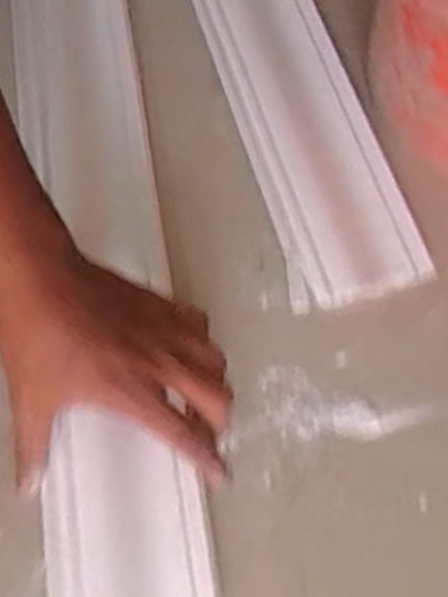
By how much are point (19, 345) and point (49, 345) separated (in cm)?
1.8

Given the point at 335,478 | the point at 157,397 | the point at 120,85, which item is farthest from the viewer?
the point at 120,85

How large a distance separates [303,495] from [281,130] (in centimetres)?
25.3

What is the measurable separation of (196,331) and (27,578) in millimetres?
168

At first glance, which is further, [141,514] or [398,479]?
[398,479]

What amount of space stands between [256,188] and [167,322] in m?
0.151

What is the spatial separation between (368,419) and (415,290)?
93mm

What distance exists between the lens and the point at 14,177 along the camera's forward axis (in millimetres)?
375

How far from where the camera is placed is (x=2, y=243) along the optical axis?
1.240 feet

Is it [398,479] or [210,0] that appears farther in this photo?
[210,0]

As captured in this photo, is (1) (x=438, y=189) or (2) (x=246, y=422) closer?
(2) (x=246, y=422)

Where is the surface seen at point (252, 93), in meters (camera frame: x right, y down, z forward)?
(0.023, -0.161, 0.551)

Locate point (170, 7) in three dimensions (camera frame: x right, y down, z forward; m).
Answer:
(-0.044, -0.251, 0.587)

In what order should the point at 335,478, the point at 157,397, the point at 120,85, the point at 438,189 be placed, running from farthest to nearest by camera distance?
the point at 438,189 → the point at 120,85 → the point at 335,478 → the point at 157,397

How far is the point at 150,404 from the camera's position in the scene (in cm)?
41.5

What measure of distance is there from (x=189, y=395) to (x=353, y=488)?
0.413ft

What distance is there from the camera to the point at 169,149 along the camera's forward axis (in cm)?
53.6

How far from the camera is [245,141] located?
543mm

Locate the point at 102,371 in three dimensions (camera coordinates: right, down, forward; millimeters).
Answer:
(-69, 40, 406)

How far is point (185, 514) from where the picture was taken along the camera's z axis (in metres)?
0.428

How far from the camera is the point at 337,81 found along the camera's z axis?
0.558 metres

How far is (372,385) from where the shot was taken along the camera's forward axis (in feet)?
1.618

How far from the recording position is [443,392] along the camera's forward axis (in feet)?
1.619
